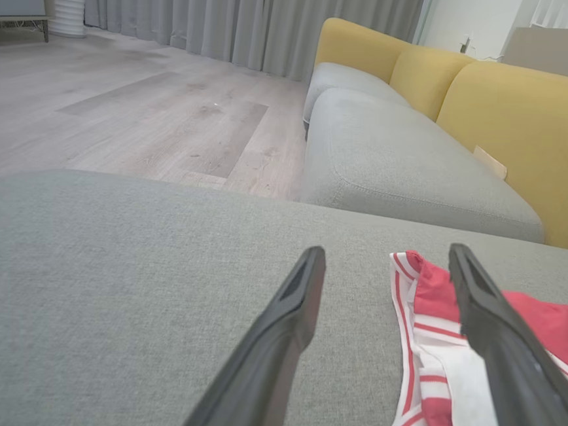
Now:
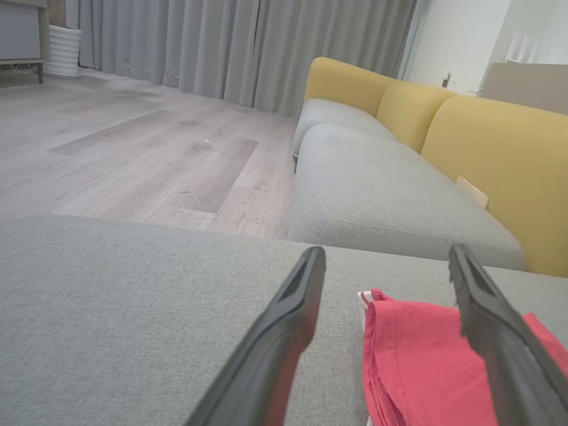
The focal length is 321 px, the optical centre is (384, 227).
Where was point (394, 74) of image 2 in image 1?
[409, 38]
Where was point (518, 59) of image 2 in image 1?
[544, 23]
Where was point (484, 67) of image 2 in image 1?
[506, 32]
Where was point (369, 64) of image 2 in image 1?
[383, 26]
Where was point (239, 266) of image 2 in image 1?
[259, 225]
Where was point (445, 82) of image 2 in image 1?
[463, 47]
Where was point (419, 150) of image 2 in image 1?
[434, 118]
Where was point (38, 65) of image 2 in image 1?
[43, 23]
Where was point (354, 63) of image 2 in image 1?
[367, 25]
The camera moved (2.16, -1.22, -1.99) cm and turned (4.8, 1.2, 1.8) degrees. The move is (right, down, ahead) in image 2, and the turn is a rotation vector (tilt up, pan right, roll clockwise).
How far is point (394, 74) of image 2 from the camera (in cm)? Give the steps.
Match in image 1: (409, 38)
Lens distortion: small
With the camera's turn undone = (409, 38) rotated by (-4.8, -1.2, -1.8) degrees = (396, 72)
Disparity in x = 396 - 394 = 2 px, too small to triangulate
Estimated depth ≈ 358.9 cm
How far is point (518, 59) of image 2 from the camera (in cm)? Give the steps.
Match in image 1: (544, 23)
Lens distortion: small
With the camera's turn undone = (544, 23) rotated by (-4.8, -1.2, -1.8) degrees = (523, 56)
Disparity in x = 523 - 518 = 5 px, too small to triangulate
Estimated depth ≈ 179.9 cm
